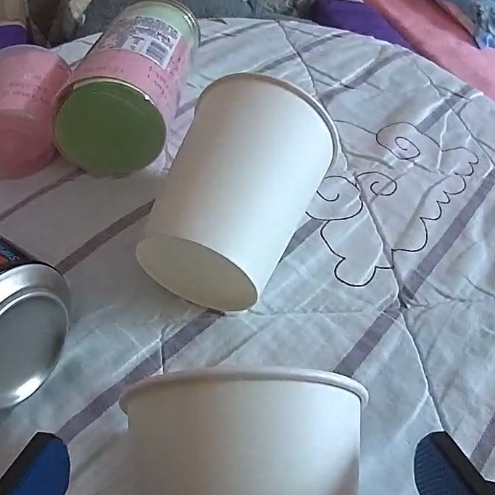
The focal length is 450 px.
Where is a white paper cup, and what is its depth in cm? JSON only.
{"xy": [254, 156], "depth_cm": 16.9}
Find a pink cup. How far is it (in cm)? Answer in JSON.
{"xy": [21, 80], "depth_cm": 21.3}
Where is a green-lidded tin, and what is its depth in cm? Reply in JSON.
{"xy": [117, 106], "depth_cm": 20.2}
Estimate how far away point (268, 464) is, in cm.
9.5
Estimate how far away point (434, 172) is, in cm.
24.8
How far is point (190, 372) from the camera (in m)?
0.10
